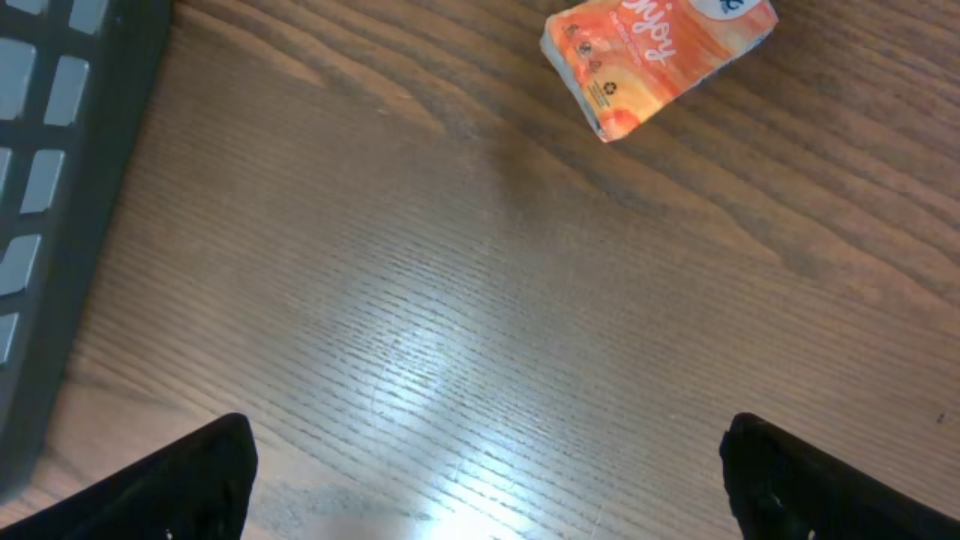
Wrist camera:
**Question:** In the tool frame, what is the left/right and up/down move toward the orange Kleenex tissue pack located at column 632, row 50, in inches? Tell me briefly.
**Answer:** Move 2.2 inches to the right and 2.6 inches up.

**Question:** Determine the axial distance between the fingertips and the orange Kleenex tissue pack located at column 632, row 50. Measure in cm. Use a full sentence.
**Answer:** The forward offset of the orange Kleenex tissue pack located at column 632, row 50 from the gripper's fingertips along the gripper's axis is 12.5 centimeters.

